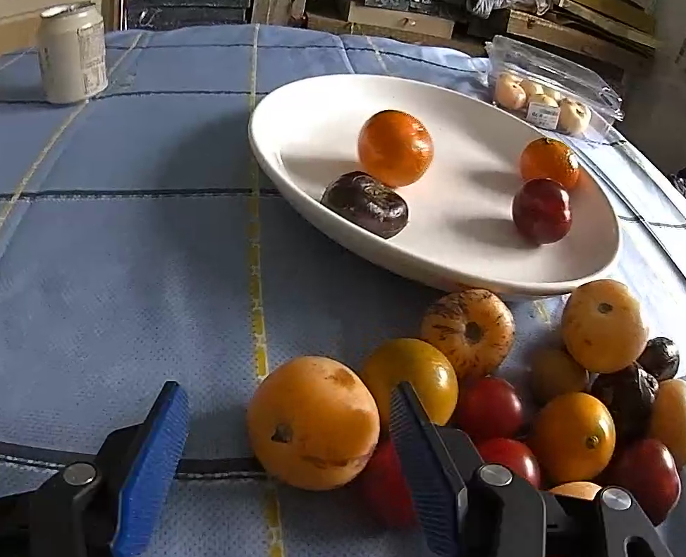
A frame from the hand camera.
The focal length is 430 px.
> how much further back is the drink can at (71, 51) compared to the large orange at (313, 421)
15.3 centimeters
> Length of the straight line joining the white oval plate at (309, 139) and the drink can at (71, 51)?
22.6 centimeters
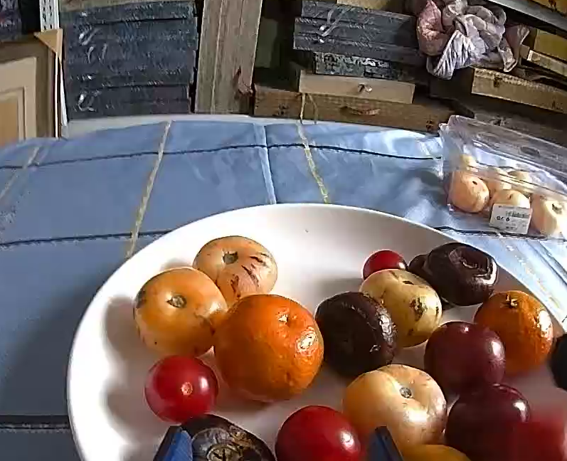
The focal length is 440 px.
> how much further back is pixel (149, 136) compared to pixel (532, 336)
29.3 centimeters
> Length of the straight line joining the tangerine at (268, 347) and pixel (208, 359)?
3.9 centimeters
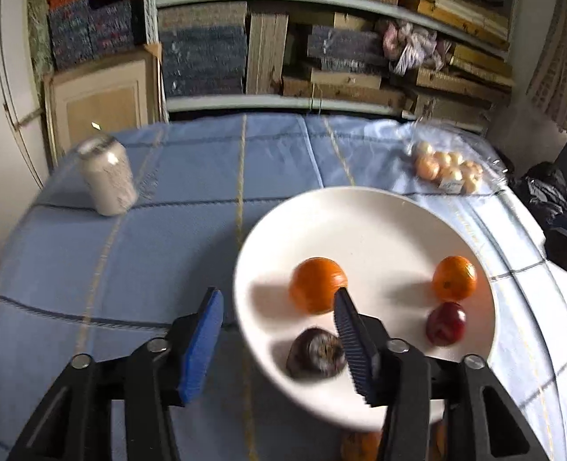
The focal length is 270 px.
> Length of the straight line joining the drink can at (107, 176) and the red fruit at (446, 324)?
37.4 centimeters
